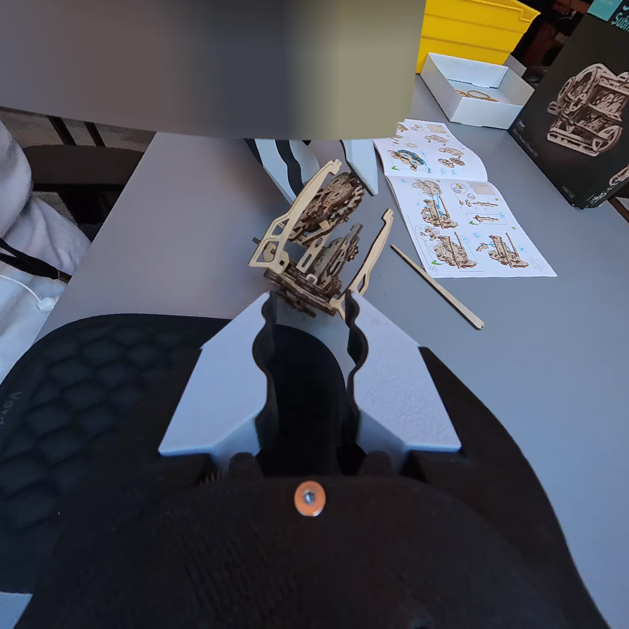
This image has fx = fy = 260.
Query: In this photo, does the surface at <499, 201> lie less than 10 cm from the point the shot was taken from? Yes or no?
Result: no
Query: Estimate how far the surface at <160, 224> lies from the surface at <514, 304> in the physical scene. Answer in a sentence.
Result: The surface at <514, 304> and the surface at <160, 224> sit about 32 cm from each other.
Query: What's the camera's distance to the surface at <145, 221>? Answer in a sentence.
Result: From the viewpoint of this photo, the surface at <145, 221> is 22 cm away.
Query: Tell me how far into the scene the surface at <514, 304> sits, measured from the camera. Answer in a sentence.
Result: The surface at <514, 304> sits 23 cm from the camera.
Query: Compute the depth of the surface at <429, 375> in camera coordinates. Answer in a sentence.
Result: From the lens, the surface at <429, 375> is about 8 cm away.
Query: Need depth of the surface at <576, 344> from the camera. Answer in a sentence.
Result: From the viewpoint of this photo, the surface at <576, 344> is 22 cm away.
